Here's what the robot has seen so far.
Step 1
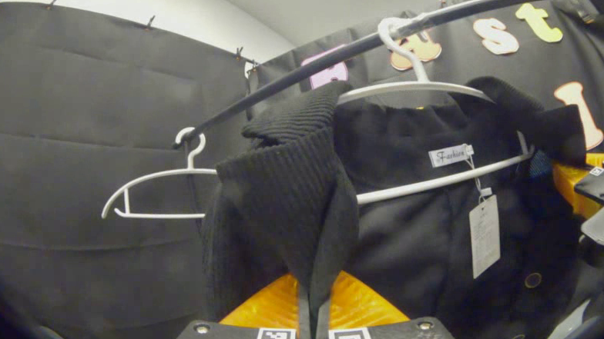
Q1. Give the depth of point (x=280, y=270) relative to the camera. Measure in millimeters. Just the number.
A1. 142

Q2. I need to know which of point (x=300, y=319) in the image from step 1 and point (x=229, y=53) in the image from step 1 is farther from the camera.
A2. point (x=229, y=53) in the image from step 1

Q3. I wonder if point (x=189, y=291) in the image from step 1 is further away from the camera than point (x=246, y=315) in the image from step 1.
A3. yes

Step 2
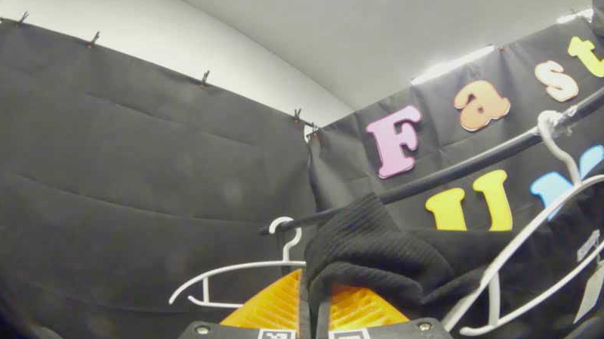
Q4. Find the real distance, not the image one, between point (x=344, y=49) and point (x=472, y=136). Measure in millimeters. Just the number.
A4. 1821

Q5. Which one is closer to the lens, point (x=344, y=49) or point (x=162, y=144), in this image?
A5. point (x=162, y=144)

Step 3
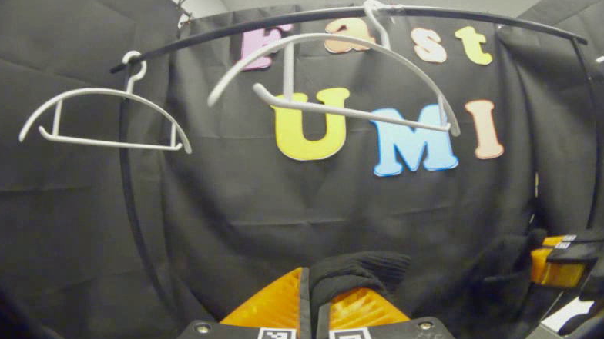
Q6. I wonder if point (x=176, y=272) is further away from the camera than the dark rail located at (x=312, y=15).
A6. yes

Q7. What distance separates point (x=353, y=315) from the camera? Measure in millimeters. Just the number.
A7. 87

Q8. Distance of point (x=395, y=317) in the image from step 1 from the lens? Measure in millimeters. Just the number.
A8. 78

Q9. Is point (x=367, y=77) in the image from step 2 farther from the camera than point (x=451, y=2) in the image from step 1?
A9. yes

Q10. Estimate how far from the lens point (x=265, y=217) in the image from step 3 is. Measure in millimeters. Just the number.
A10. 907

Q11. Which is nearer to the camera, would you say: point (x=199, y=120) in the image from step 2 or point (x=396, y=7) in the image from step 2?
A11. point (x=199, y=120) in the image from step 2

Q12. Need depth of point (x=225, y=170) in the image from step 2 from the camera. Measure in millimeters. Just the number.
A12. 965

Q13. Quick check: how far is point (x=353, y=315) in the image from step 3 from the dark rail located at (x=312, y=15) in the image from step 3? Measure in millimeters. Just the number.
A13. 366

